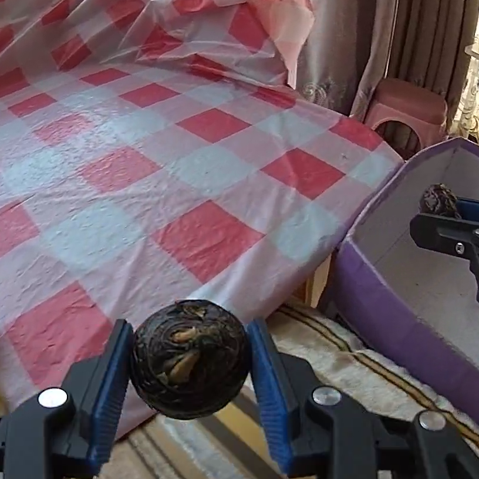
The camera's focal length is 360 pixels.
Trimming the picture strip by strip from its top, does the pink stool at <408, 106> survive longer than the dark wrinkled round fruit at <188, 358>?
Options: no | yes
no
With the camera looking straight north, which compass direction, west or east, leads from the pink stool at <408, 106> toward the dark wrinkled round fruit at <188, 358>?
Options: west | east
west
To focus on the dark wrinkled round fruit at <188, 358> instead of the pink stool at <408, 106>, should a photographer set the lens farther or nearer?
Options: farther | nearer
nearer
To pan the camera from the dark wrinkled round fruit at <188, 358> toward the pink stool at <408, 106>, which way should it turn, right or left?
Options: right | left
right
